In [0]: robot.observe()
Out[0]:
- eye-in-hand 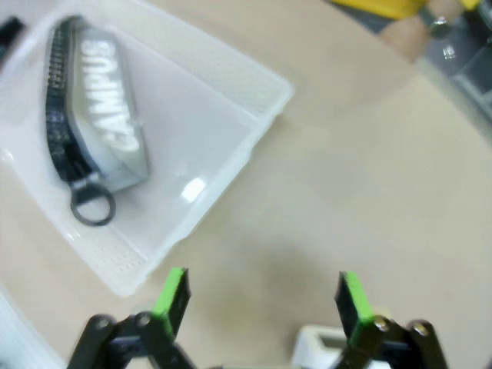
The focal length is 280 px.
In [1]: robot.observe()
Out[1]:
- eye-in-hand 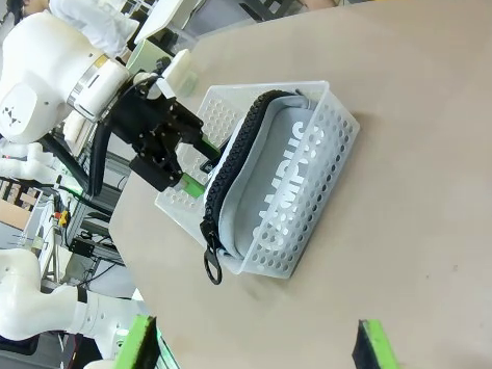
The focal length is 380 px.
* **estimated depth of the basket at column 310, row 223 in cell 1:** 40.0 cm
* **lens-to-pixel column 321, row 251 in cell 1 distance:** 38.3 cm
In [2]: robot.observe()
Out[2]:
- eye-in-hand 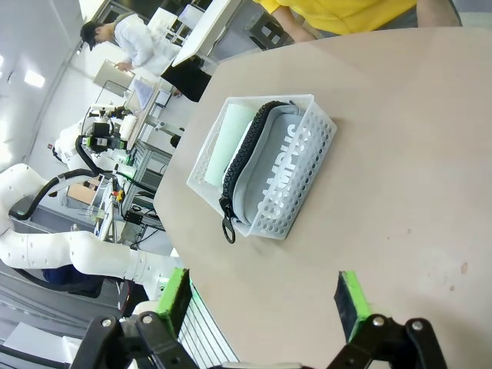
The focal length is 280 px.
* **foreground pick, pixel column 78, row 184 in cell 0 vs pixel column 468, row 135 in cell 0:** Pixel column 78, row 184 in cell 0
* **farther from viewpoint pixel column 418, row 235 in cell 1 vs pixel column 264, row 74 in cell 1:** Pixel column 264, row 74 in cell 1
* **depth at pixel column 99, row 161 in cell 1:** 47.7 cm
